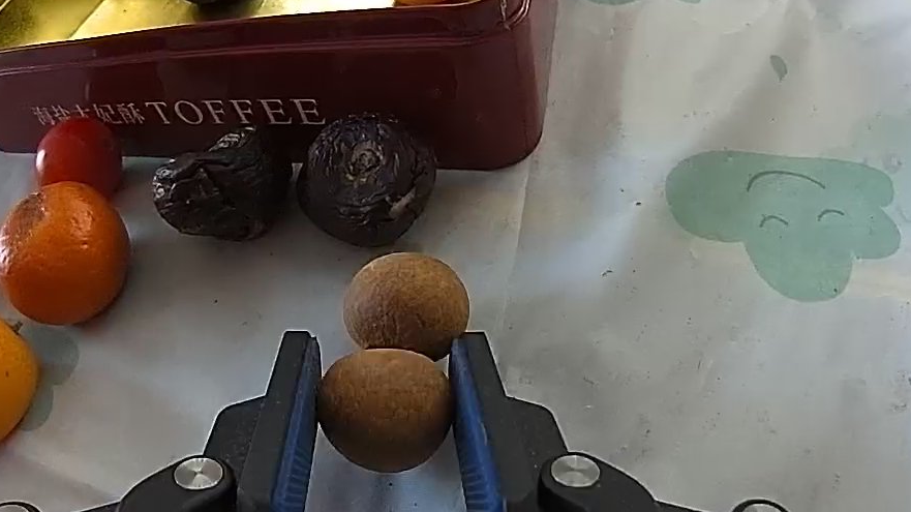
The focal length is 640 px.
If the camera image were flipped horizontally, on which side of the small brown fruit seen at x=382, y=402 would the cherry tomato seen at x=77, y=151 appear, left or right?
Right.
In a pixel editor, which arrow, right or left, would you hold to drag a marker placed on the wrinkled dark fruit seen at x=370, y=174 over to the cherry tomato seen at x=77, y=151?
Left.
After mirroring the image top-to-bottom, which would appear higher, the small brown fruit seen at x=382, y=402 or the cherry tomato seen at x=77, y=151?
The small brown fruit.
A caption banner slides in from one edge of the photo. From which edge, bottom or top, must it come to cover the cherry tomato seen at x=77, y=151 before the small brown fruit seen at x=382, y=402?
Top.
